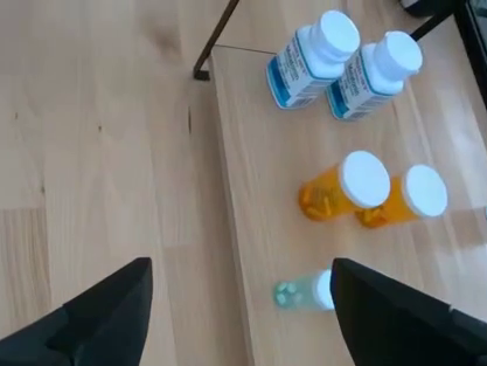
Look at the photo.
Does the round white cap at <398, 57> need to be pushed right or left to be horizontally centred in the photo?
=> left
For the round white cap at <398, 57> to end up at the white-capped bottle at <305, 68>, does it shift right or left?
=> left
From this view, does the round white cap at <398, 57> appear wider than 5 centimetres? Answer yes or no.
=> No.
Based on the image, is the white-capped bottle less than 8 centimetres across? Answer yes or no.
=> Yes.
